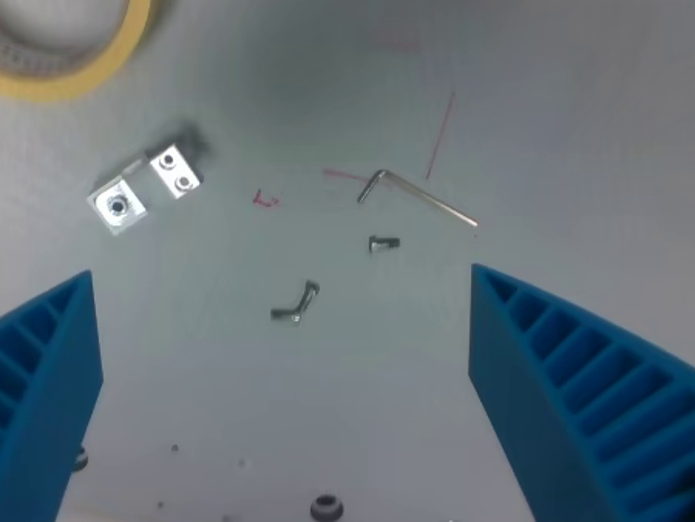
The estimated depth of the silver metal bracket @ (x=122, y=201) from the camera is 42.7 centimeters.
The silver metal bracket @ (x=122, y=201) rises 2.9 centimeters from the table.
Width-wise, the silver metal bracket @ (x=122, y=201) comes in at 2.3 centimeters.
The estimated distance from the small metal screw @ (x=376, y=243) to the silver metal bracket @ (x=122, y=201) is 12.5 centimeters.
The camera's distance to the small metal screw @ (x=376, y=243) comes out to 45.9 centimeters.
